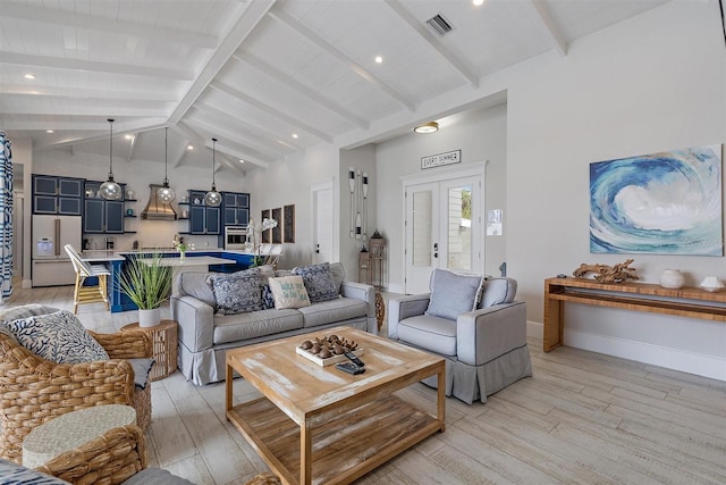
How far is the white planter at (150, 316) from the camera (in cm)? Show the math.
Endpoints: (138, 318), (160, 318)
Real span ≈ 19.0 cm
Apparent span = 160 − 138 = 22 px
Focal length ≈ 340 px
Distance = focal length × real span / apparent span = 340 × 19.0 / 22 = 293.6 cm
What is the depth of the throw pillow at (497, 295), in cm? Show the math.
Endpoints: (481, 293), (516, 293)
Real span ≈ 31.1 cm
Apparent span = 516 − 481 = 35 px
Distance = focal length × real span / apparent span = 340 × 31.1 / 35 = 302.1 cm
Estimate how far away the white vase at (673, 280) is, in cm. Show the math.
Endpoints: (659, 279), (684, 279)
Real span ≈ 22.5 cm
Apparent span = 684 − 659 = 25 px
Distance = focal length × real span / apparent span = 340 × 22.5 / 25 = 306.0 cm
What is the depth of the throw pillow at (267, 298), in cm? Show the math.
Endpoints: (265, 283), (269, 309)
Real span ≈ 27.0 cm
Apparent span = √((269 − 265)² + (309 − 283)²) = 26 px
Distance = focal length × real span / apparent span = 340 × 27.0 / 26 = 353.1 cm
